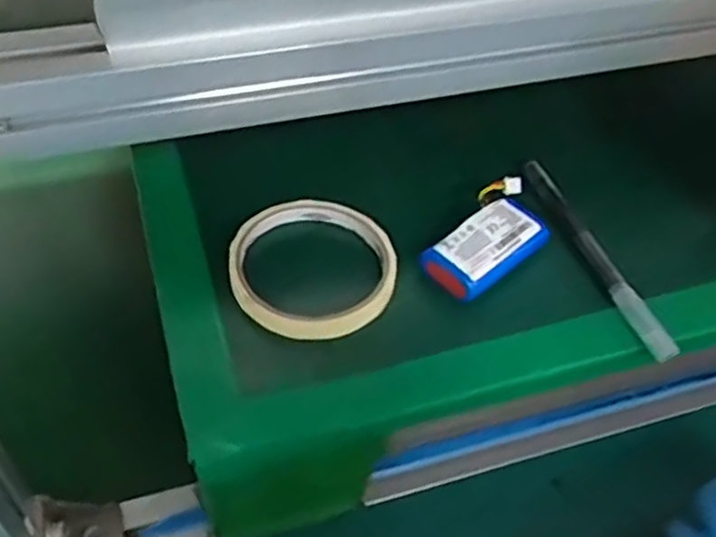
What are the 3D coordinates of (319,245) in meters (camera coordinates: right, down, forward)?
(-0.023, -0.014, 0.423)

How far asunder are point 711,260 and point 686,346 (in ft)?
0.391

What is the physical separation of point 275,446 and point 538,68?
255mm

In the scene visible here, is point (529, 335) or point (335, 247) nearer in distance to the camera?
point (529, 335)

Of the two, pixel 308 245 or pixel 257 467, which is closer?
pixel 257 467

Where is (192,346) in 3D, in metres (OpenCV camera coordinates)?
(-0.080, 0.037, 0.340)

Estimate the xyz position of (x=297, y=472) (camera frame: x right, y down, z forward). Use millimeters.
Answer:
(-30, 101, 355)

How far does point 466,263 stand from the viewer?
0.379m

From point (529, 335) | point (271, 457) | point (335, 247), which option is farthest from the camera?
point (335, 247)

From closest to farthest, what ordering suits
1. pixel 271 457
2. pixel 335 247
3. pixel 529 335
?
pixel 271 457 → pixel 529 335 → pixel 335 247

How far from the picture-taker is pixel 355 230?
1.333 ft

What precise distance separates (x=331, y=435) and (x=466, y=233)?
0.428 feet

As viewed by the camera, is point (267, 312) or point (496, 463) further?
point (496, 463)

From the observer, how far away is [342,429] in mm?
337

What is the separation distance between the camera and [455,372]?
1.191ft

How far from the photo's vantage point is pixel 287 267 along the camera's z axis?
437 millimetres

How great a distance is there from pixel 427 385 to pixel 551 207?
14.8 cm

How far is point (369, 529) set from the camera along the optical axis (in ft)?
1.323

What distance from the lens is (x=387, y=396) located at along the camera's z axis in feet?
1.152

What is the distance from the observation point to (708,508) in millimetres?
375

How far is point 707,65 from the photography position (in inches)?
16.97

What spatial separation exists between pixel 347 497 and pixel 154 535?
0.109m

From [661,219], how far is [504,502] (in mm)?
208
